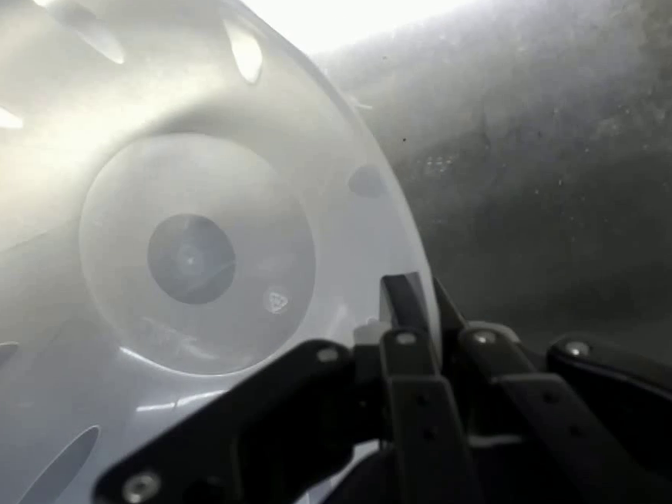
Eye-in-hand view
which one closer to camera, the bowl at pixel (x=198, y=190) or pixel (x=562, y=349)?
pixel (x=562, y=349)
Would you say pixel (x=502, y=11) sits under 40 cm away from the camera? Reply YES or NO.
YES
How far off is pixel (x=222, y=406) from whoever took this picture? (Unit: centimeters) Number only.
10.4
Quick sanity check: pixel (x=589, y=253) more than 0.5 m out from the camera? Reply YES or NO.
NO
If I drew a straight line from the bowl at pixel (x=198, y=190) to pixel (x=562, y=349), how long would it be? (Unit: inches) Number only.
5.5
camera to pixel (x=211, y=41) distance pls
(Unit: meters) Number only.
0.164
